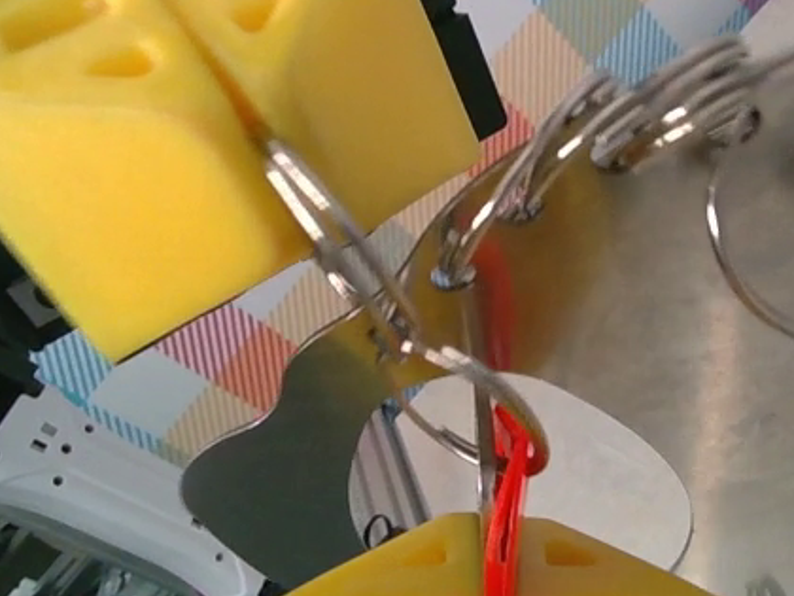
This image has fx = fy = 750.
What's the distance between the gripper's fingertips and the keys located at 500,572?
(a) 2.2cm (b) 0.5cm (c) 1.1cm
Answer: a
